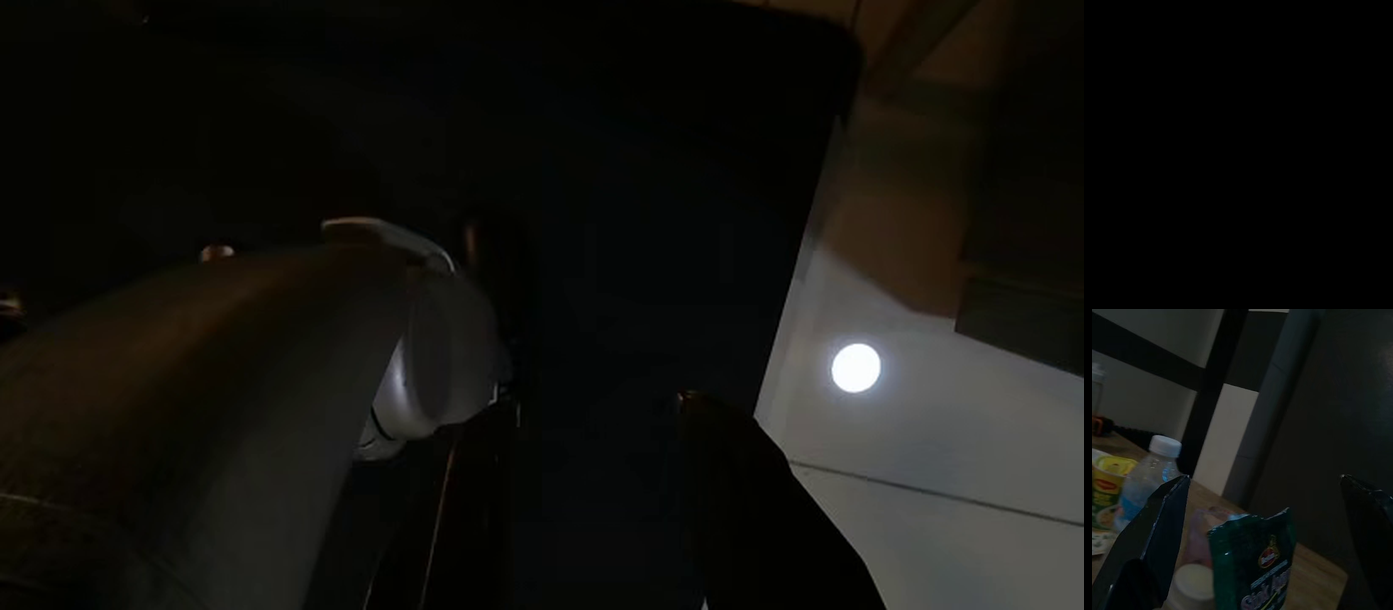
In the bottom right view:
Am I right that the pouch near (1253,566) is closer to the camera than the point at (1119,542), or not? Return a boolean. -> False
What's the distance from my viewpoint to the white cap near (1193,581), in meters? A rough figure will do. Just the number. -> 0.19
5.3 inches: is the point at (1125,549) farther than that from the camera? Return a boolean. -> False
